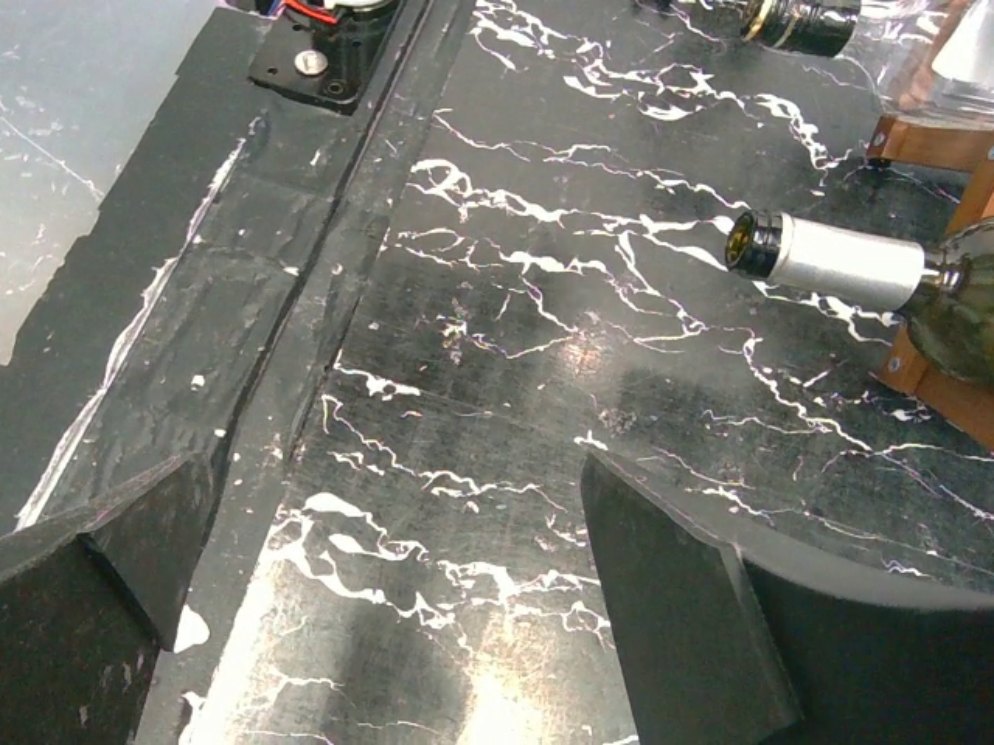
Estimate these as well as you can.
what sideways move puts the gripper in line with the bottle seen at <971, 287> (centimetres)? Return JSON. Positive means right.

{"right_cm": 22.8}

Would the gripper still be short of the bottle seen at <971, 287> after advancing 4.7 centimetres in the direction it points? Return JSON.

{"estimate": true}

